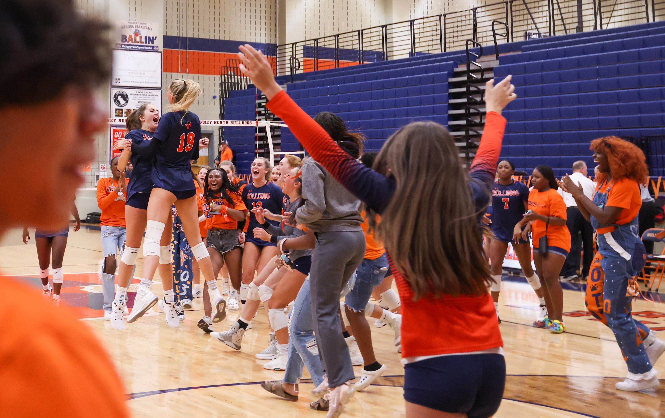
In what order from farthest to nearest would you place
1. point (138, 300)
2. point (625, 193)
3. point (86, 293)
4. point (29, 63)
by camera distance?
1. point (86, 293)
2. point (138, 300)
3. point (625, 193)
4. point (29, 63)

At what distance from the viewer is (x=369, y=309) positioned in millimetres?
4945

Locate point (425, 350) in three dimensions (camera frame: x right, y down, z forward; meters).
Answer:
(0.28, 0.43, 1.79)

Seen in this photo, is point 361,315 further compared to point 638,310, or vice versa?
point 638,310

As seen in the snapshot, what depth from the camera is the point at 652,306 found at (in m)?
7.36

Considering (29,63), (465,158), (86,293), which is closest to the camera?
(29,63)

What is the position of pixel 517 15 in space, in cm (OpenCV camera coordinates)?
(608, -639, 1927)

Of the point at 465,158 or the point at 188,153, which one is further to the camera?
the point at 465,158

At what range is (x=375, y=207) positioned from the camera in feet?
6.52

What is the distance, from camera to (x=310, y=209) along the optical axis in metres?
3.40

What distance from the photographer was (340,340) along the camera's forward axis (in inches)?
135

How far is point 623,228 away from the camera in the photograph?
431 cm

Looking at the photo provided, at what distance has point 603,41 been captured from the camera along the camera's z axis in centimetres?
1159

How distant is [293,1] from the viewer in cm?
2059

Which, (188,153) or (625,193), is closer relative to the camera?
(625,193)

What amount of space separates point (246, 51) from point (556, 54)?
11.3 meters

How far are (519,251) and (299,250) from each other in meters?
3.19

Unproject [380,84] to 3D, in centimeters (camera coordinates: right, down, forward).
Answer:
(123, -317, 1494)

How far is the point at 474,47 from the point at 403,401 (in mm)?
12752

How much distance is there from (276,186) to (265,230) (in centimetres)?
125

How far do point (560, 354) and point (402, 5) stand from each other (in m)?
18.9

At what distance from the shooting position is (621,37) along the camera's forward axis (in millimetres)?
11547

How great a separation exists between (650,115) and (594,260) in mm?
7178
